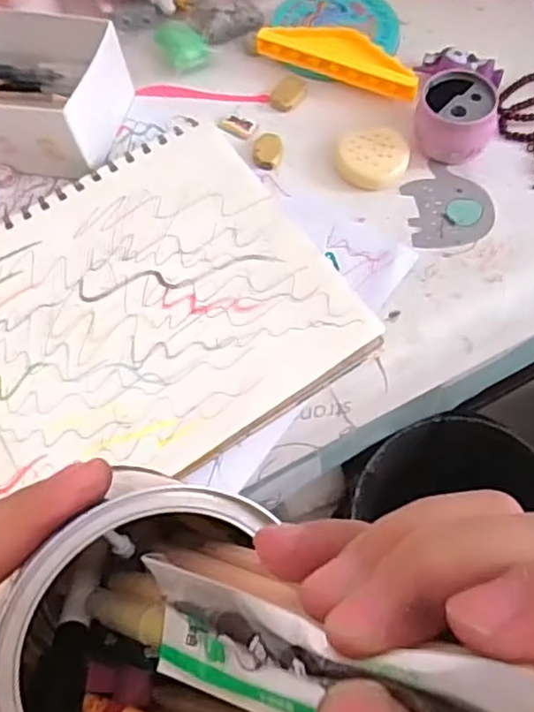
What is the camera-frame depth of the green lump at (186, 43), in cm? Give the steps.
Edges: (167, 20), (196, 69)
Actual span across the view ≈ 4.3 cm
Span in pixels = √((196 − 167)² + (69 − 20)²) = 57 px
Focal length ≈ 660 px
Depth = focal length × actual span ÷ span in pixels = 660 × 4.3 ÷ 57 = 49.8 cm
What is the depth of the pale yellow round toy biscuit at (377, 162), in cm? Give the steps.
Edges: (334, 158), (410, 158)
Actual span across the view ≈ 5.2 cm
Span in pixels = 410 − 334 = 76 px
Depth = focal length × actual span ÷ span in pixels = 660 × 5.2 ÷ 76 = 45.2 cm
